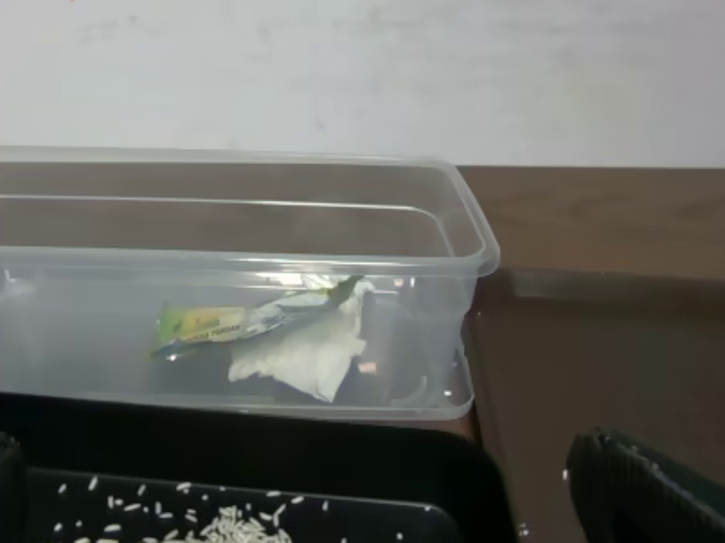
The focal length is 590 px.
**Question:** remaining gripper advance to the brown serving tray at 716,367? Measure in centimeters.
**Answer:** roughly 21.3 centimeters

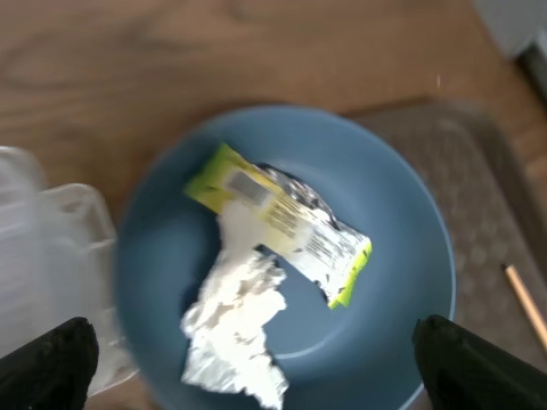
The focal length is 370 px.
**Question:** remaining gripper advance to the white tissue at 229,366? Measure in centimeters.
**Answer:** roughly 8.4 centimeters

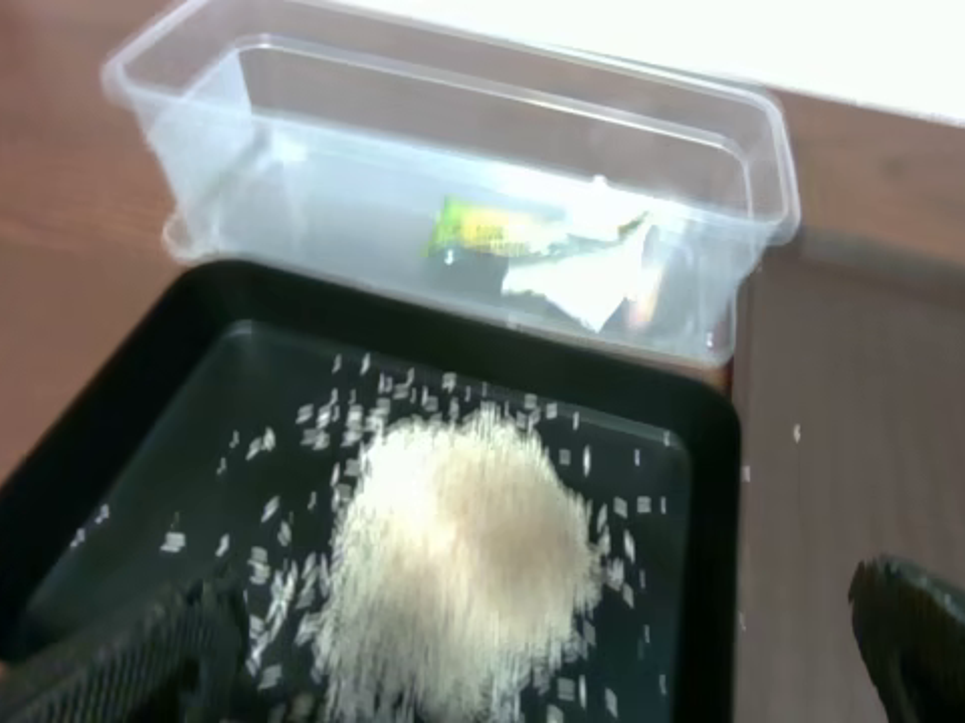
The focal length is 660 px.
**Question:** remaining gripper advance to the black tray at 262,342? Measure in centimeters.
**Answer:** roughly 23.3 centimeters

